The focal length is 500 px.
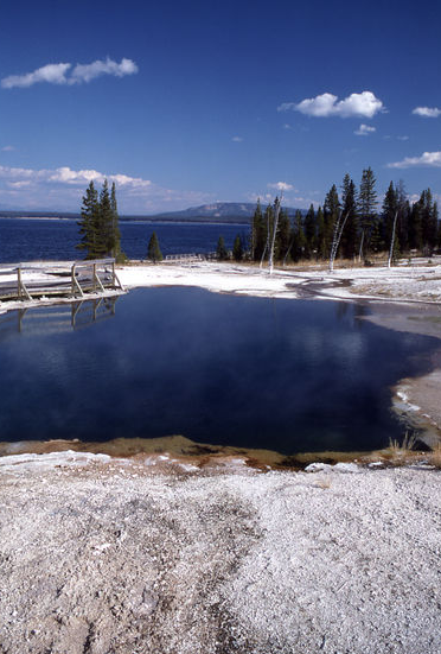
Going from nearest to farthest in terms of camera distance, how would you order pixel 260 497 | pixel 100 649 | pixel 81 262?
pixel 100 649 < pixel 260 497 < pixel 81 262

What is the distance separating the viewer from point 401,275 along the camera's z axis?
49.7 m

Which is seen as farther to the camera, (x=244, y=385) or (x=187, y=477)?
(x=244, y=385)

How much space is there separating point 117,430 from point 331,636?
8.10 meters

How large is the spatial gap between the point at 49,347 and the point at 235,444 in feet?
38.8

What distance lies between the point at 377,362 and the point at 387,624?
14.3 metres

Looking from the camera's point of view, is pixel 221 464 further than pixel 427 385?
No

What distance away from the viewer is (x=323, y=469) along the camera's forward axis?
32.9 feet

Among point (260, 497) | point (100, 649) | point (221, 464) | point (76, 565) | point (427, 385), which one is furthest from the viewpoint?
point (427, 385)

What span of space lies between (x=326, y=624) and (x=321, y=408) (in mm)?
8802

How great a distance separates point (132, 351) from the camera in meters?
20.3

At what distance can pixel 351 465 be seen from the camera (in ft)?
33.7

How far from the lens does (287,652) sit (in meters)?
5.02

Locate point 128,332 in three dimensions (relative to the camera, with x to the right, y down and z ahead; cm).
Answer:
(-434, 28, 2381)

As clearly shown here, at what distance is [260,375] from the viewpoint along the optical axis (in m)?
17.1

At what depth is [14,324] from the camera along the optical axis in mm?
24990

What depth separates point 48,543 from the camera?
6790 mm

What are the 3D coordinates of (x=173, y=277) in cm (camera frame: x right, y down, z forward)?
(-447, -475, 4818)

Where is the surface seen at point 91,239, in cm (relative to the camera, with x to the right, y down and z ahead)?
(-1672, -1139, 6557)

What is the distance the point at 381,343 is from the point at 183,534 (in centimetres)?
1693

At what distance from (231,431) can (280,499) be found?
4.18 m

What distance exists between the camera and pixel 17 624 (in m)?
5.30

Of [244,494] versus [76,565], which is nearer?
[76,565]
